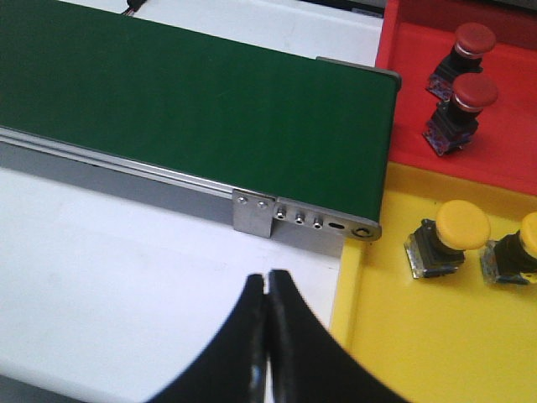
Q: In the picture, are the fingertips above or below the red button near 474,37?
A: Below
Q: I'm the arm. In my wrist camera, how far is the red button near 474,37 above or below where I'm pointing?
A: 6.9 cm up
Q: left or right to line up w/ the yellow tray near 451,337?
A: Right
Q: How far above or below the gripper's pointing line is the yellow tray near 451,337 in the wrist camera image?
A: 14.8 cm down
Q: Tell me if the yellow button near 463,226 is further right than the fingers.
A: Yes
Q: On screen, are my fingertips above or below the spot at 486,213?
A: Below
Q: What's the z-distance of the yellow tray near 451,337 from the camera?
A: 32.2 cm
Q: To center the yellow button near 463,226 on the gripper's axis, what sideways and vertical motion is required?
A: 13.2 cm right / 5.2 cm down
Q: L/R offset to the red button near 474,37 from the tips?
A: 18.7 cm right
